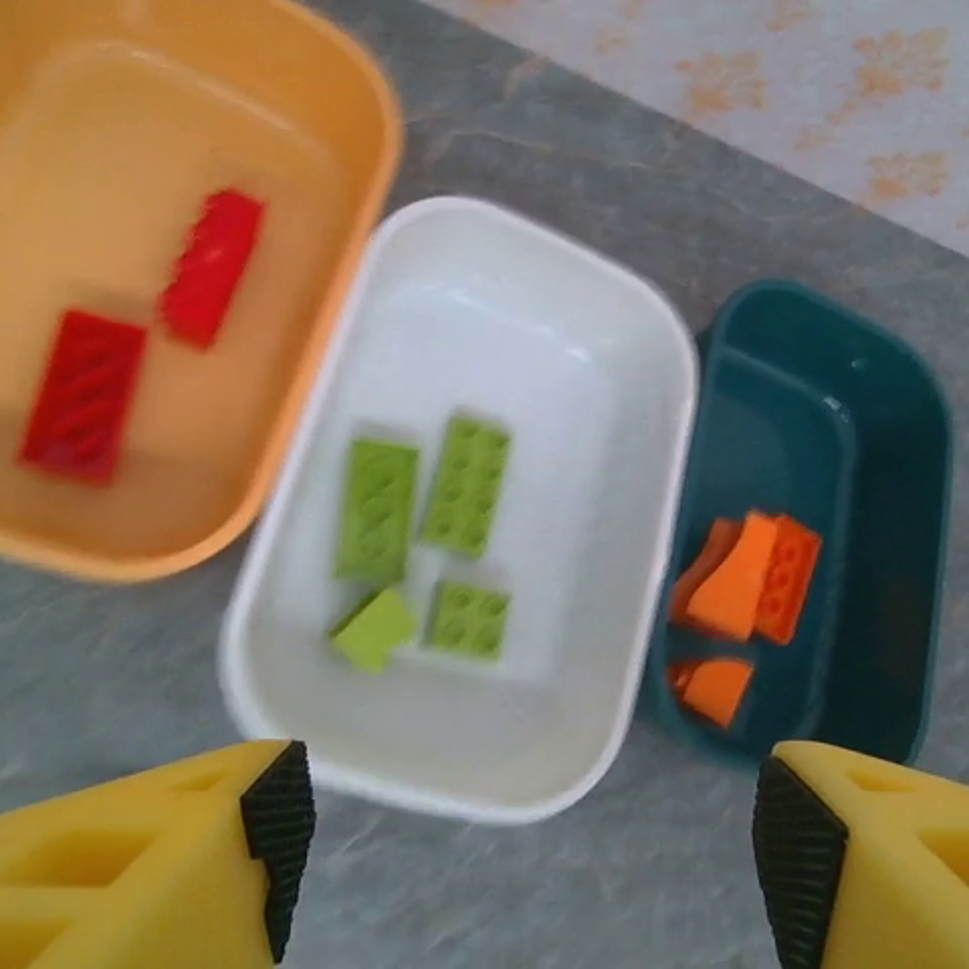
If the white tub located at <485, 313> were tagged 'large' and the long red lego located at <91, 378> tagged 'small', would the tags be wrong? No
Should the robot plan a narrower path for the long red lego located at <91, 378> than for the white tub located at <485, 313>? Yes
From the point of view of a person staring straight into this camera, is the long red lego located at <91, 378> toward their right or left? Right
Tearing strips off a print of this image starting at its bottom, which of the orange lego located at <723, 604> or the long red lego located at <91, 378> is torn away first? The orange lego
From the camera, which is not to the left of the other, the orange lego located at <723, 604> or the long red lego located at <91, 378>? The orange lego
